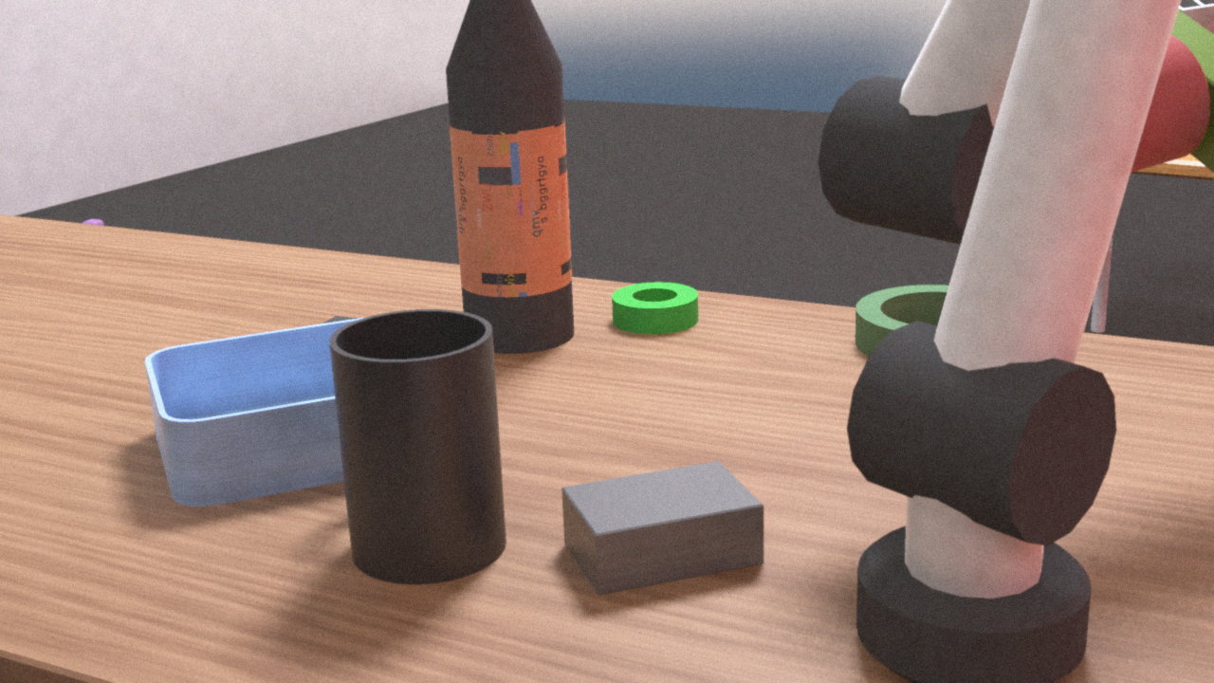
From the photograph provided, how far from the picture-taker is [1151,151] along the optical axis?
2.231ft

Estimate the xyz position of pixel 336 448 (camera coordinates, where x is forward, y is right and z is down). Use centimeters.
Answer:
(76.9, -14.6, 5.7)

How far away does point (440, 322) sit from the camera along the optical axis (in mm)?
696

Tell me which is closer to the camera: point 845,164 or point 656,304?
point 845,164

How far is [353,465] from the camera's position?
658mm

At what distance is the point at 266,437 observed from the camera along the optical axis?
2.470 ft

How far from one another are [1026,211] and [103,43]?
4456 mm

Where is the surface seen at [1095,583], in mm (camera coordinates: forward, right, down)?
(642, 219, 109)

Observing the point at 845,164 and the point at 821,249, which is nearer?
the point at 845,164

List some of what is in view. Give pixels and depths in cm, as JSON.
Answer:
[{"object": "box", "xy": [662, 526], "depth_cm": 64.7}]

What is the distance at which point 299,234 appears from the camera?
158.20 inches

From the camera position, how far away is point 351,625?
0.63 metres

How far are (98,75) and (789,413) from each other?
4169mm

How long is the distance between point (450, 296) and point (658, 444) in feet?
1.09

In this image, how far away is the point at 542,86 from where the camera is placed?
0.91 metres

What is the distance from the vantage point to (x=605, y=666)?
1.944 feet

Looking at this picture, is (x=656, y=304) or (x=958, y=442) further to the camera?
(x=656, y=304)

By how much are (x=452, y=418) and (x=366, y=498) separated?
0.189 feet
